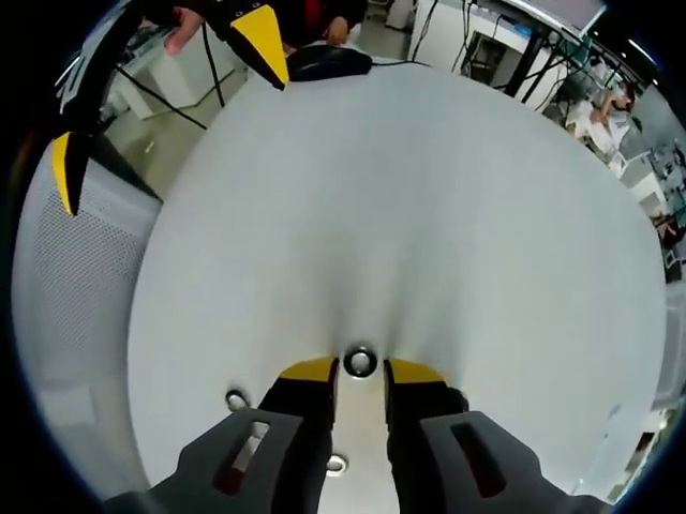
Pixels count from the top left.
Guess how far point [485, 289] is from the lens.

0.136 m

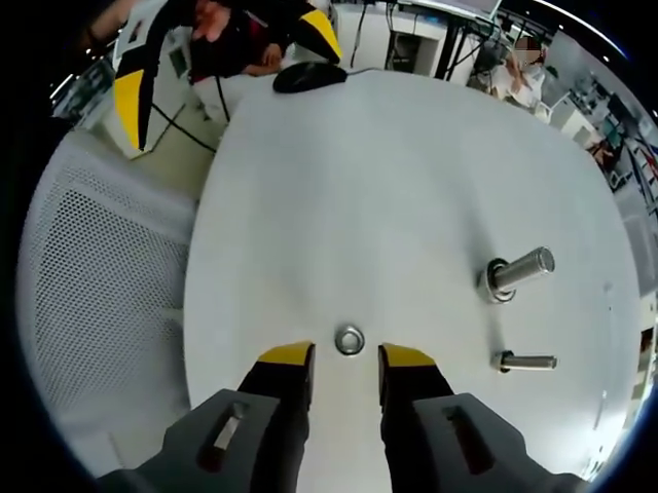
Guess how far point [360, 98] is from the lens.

0.240 m

